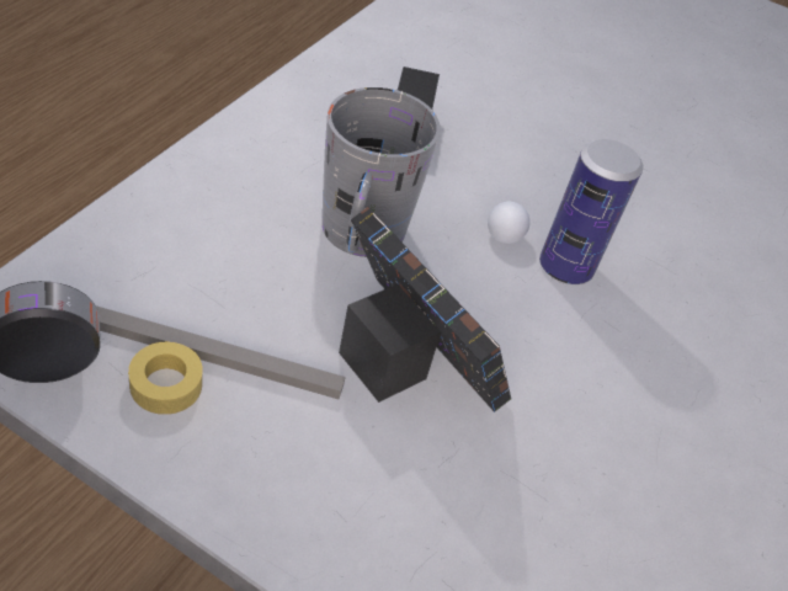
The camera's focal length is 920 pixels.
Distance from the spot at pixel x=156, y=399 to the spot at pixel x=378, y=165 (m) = 0.260
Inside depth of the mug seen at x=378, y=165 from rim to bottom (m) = 0.117
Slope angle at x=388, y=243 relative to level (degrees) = 25
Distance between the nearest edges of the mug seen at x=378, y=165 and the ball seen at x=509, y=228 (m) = 0.074
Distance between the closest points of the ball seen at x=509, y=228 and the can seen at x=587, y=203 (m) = 0.019
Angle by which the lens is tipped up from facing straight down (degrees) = 44
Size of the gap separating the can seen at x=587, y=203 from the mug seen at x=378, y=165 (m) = 0.119
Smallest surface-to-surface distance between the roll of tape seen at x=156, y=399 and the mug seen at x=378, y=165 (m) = 0.161
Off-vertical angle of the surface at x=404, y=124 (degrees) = 3
